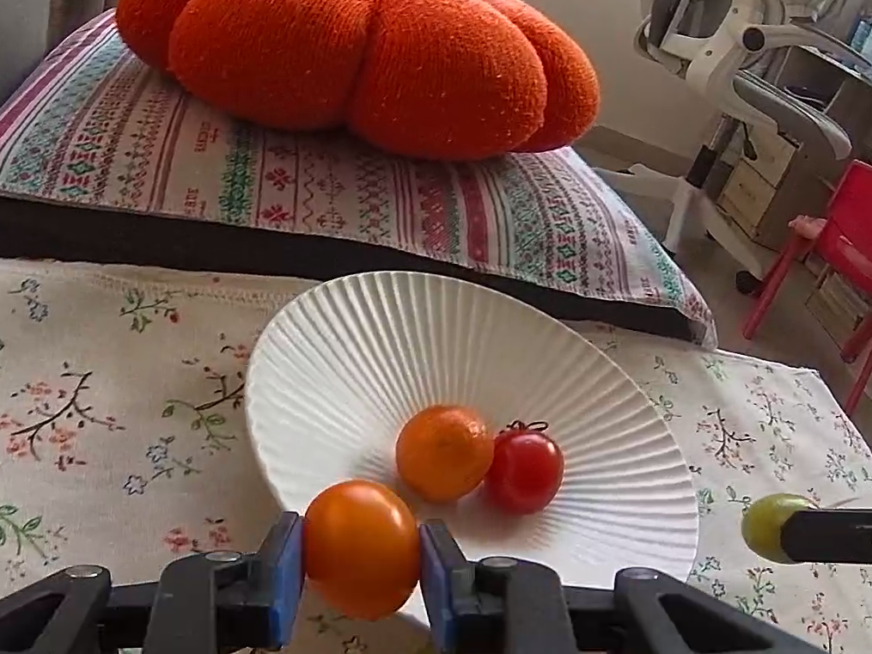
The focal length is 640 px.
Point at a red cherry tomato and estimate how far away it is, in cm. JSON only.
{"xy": [524, 476], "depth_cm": 27.1}
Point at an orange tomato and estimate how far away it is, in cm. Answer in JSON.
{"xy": [443, 453], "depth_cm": 25.9}
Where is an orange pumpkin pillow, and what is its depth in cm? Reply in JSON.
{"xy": [295, 33], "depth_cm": 31.8}
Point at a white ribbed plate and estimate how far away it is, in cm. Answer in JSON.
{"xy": [362, 351], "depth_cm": 30.5}
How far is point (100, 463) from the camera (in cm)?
24.9
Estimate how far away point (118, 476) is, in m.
0.25
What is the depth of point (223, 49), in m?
0.32
